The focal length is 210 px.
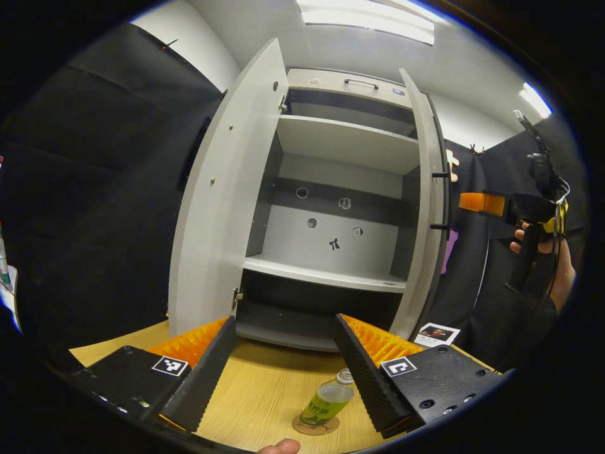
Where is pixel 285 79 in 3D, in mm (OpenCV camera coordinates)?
(-39, -473, 429)

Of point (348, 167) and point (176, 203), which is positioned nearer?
point (348, 167)

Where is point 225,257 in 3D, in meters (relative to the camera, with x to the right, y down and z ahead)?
(-0.123, 0.056, 0.311)

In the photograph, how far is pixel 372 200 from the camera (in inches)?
27.22

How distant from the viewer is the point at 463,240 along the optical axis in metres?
0.89

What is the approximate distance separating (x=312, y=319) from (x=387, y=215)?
48.0 cm

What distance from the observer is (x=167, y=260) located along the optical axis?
0.84 meters

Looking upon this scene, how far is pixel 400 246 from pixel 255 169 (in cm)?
53.8

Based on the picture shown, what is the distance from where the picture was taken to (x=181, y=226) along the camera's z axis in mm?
177

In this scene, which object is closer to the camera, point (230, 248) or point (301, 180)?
point (230, 248)

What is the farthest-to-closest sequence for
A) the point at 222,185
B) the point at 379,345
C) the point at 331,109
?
1. the point at 331,109
2. the point at 222,185
3. the point at 379,345

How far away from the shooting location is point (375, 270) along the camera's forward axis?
0.69 metres

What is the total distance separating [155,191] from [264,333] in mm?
786

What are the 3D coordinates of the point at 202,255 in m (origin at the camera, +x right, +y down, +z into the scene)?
(-0.121, 0.039, 0.225)

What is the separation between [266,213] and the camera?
25.45 inches

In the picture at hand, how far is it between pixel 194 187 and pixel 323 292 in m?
0.60

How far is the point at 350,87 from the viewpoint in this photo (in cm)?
47.3

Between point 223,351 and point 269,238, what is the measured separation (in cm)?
59.9

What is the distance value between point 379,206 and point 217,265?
0.59m

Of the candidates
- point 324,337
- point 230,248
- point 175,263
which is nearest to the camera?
point 175,263

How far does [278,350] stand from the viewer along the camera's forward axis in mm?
542

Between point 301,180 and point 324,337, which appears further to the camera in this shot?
point 301,180

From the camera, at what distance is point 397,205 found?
0.69 m
